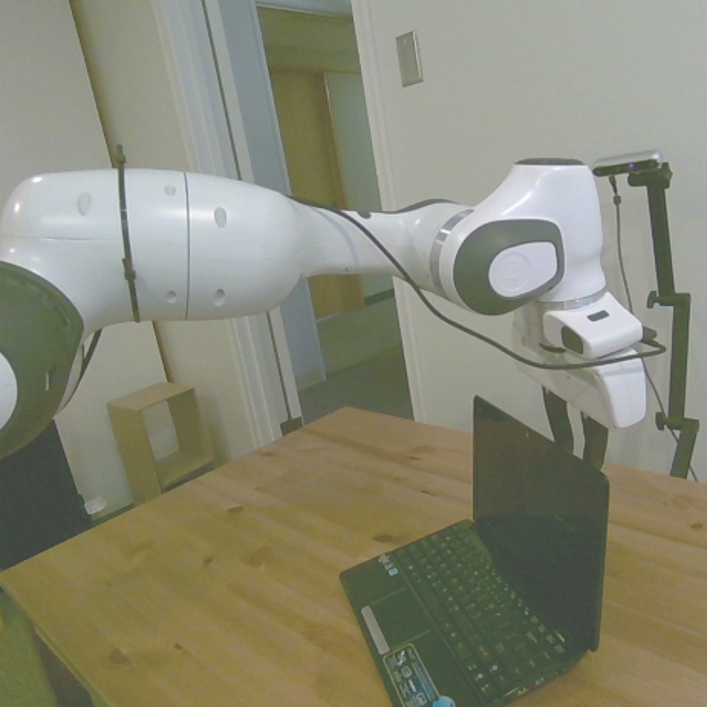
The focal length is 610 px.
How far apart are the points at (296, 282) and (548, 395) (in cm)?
34.7
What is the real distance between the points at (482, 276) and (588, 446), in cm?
25.0
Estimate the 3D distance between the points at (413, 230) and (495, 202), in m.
0.096
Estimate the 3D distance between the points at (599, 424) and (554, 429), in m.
0.089
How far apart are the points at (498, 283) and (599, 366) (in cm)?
12.7
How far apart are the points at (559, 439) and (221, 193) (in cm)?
47.3
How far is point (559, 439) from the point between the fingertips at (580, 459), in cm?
3.3
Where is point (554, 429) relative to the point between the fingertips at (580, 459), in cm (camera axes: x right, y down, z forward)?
-2.8, -3.4, 1.1
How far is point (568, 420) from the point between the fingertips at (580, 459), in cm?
4.7
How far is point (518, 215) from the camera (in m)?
0.529
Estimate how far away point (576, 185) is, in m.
0.542
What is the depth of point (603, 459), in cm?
66.4
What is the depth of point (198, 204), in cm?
40.2
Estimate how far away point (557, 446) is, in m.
0.719
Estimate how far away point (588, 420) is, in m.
0.634
